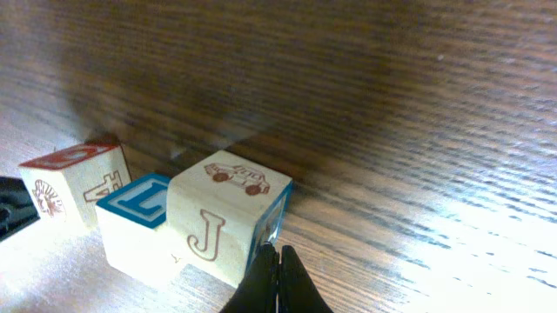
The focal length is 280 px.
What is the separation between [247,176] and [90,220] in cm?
7.8

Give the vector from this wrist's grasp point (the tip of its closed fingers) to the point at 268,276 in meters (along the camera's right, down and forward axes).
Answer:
(-0.002, -0.004, -0.024)

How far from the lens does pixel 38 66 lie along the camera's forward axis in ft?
0.453

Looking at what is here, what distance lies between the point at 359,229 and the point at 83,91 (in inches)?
5.35

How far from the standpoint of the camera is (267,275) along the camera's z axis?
7.1 centimetres

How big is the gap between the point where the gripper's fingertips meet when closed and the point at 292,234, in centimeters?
1.9

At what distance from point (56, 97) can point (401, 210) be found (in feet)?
0.547

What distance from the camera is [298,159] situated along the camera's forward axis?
0.325 ft

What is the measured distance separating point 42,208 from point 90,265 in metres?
0.093

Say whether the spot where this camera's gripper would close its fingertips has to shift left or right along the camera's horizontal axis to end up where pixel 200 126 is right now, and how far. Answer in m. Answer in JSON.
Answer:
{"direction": "left", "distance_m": 0.029}

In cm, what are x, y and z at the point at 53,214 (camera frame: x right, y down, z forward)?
(-9.7, 2.6, 12.2)

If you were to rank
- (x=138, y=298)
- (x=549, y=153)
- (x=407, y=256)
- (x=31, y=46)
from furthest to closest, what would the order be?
(x=138, y=298)
(x=31, y=46)
(x=407, y=256)
(x=549, y=153)

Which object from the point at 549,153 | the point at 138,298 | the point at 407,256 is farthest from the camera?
the point at 138,298

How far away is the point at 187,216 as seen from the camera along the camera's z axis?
8.7cm

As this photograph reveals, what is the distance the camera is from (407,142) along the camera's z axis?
0.083m

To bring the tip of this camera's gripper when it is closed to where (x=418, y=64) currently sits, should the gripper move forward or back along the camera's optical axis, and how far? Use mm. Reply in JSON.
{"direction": "back", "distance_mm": 20}

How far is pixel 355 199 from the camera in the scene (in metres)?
0.096

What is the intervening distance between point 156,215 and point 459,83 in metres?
0.106

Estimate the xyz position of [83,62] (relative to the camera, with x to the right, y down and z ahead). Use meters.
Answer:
(-0.085, -0.042, 0.124)

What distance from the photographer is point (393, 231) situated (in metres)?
0.094

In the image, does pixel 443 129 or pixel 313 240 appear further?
pixel 313 240

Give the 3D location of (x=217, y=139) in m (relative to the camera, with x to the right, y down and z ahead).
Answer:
(-0.023, -0.006, 0.110)

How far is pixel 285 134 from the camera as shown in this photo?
0.098 metres

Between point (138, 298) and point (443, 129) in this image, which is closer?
point (443, 129)

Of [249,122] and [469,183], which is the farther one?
[249,122]

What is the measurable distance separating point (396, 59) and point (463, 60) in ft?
0.052

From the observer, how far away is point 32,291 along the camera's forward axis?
0.852 feet
